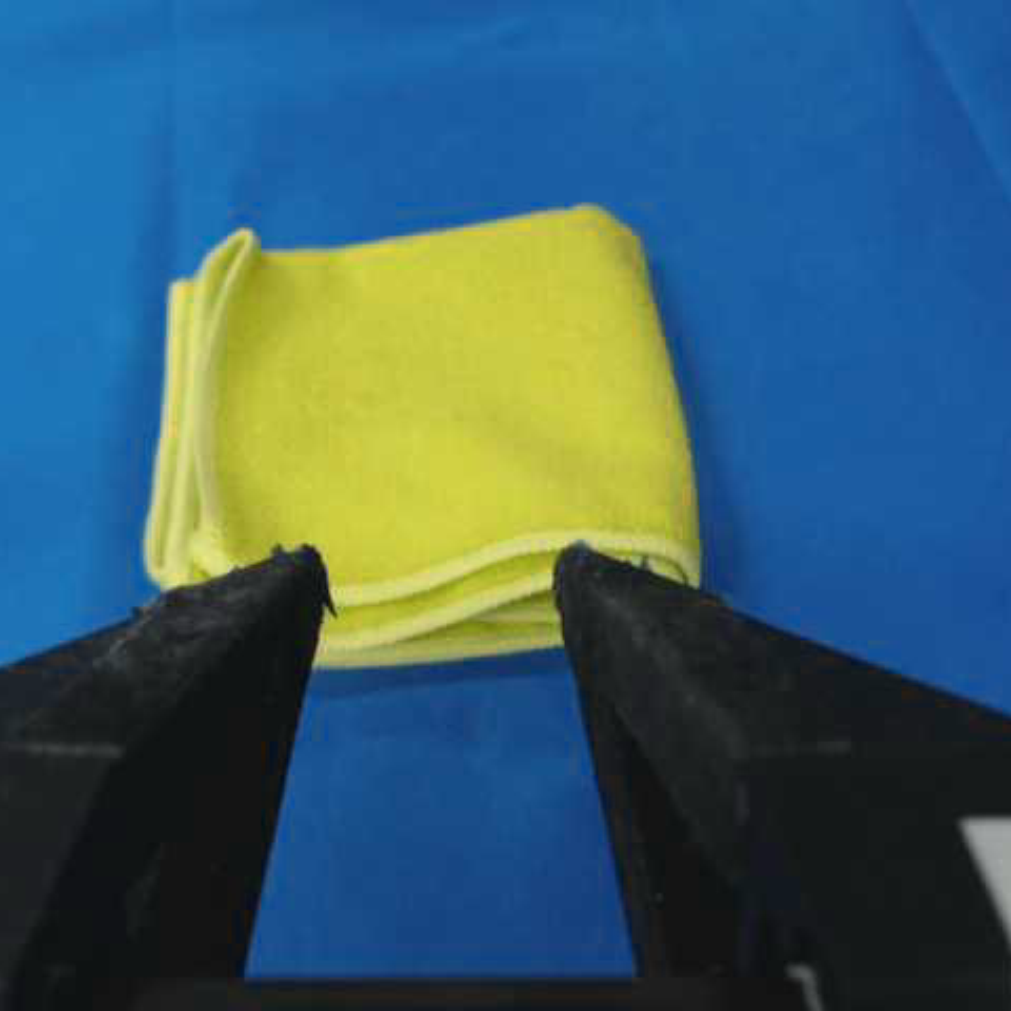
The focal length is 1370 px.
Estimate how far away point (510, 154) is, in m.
0.483
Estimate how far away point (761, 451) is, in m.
0.386
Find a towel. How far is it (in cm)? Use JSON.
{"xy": [432, 409], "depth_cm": 39.2}
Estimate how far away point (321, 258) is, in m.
0.437
